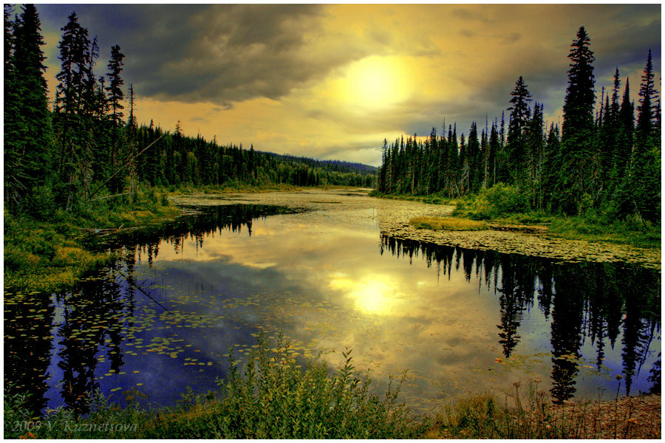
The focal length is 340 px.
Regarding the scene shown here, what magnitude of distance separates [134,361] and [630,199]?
30.6 metres

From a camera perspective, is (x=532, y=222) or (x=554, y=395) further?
(x=532, y=222)

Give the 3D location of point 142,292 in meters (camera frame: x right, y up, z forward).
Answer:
(-6.82, -2.56, 12.27)

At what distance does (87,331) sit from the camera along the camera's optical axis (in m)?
9.05

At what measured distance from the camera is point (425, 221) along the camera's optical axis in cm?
3328

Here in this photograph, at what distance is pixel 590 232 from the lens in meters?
25.8

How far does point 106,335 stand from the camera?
8891 mm

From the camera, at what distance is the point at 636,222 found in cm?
2366

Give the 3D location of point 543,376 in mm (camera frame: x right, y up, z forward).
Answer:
(4697, -3463, 7625)

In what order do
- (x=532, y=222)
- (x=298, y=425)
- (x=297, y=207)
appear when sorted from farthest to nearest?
(x=297, y=207) > (x=532, y=222) > (x=298, y=425)

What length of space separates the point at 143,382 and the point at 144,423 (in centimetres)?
183

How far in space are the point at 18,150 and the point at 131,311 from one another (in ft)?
84.7

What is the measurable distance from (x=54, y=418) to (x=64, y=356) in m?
2.75

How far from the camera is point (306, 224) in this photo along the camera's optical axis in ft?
108

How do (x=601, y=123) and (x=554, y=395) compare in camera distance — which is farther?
(x=601, y=123)

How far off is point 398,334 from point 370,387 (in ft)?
9.65

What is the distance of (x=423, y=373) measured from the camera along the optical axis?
7648mm

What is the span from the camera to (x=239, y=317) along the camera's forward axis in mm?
10391

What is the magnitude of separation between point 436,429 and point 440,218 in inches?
1326

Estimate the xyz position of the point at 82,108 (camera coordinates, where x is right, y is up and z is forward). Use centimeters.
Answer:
(-2063, 936, 2825)

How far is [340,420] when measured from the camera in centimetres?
490

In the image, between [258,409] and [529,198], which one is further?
[529,198]

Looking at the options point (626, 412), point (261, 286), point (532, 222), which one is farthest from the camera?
point (532, 222)
